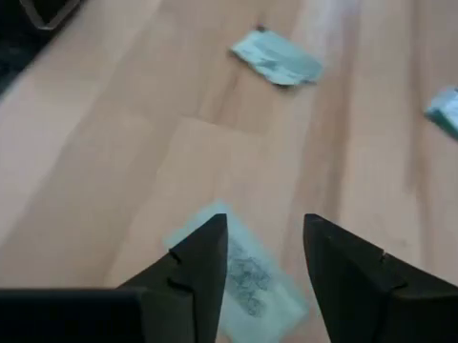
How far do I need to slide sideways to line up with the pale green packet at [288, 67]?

0.9 inches right

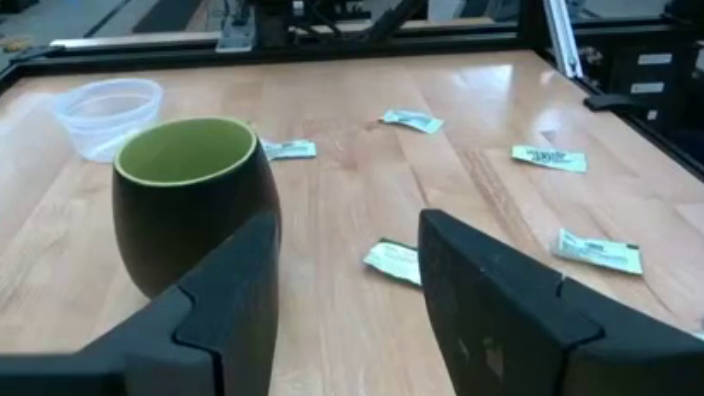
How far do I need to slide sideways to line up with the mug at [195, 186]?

2.5 inches left

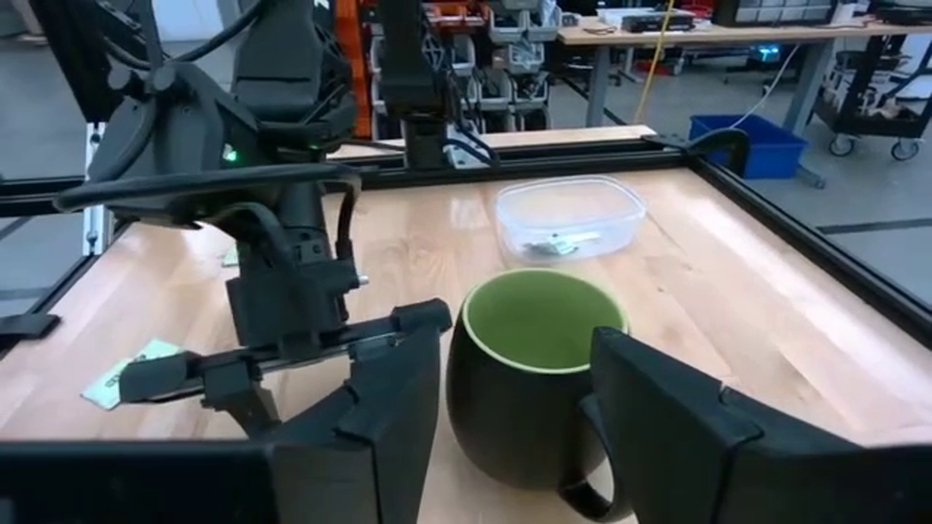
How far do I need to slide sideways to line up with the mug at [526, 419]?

0.6 inches right

